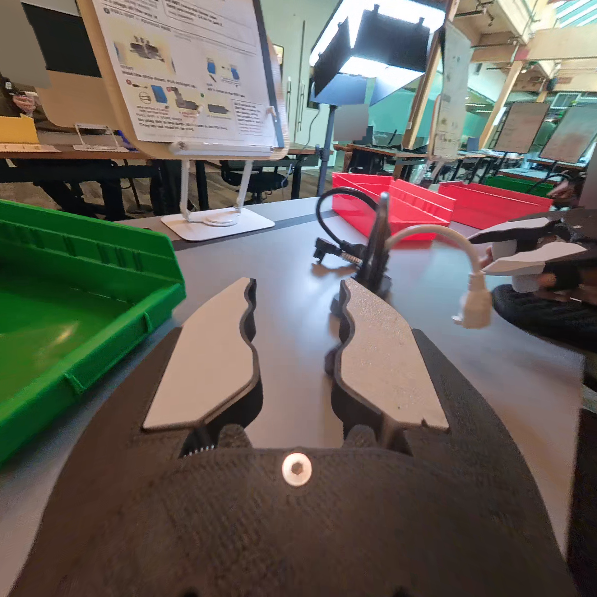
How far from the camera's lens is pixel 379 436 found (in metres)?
0.066

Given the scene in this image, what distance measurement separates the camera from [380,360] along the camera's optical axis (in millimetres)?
79

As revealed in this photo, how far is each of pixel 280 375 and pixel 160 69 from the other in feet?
1.655

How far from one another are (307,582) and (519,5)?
317.92 inches

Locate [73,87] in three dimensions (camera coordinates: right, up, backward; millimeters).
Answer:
(-1052, 987, -1171)

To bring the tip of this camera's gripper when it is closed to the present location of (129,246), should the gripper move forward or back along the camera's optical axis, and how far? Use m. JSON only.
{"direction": "forward", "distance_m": 0.139}

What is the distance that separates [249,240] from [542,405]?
1.671 feet

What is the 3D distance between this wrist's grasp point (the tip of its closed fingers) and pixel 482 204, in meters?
0.873

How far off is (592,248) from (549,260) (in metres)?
0.041

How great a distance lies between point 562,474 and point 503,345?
16.2 centimetres

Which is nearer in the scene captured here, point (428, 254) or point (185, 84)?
point (185, 84)

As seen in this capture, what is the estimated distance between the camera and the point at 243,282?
12.0cm

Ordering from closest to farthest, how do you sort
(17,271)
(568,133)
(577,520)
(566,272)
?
(577,520) → (566,272) → (17,271) → (568,133)

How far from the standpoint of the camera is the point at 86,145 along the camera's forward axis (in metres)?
1.320

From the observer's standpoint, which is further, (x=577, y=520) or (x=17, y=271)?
(x=17, y=271)

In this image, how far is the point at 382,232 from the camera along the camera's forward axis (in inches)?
6.39

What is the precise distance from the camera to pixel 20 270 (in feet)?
1.117

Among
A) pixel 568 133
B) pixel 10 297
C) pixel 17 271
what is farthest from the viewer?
pixel 568 133

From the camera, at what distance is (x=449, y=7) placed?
3.815 m

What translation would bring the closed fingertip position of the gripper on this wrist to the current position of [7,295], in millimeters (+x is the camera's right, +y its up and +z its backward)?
(-361, -5, -166)

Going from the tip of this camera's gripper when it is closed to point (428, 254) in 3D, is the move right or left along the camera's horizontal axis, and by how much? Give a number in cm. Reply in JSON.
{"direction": "right", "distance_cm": 29.9}

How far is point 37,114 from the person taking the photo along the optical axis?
141.5 centimetres

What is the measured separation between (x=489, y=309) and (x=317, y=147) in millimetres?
799

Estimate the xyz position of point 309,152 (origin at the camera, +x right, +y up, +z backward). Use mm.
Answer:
(93, 1225, -2102)

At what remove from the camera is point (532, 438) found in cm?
23.1

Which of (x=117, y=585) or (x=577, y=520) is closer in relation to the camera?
(x=117, y=585)

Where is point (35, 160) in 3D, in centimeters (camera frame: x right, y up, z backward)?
(-129.4, 68.0, -123.2)
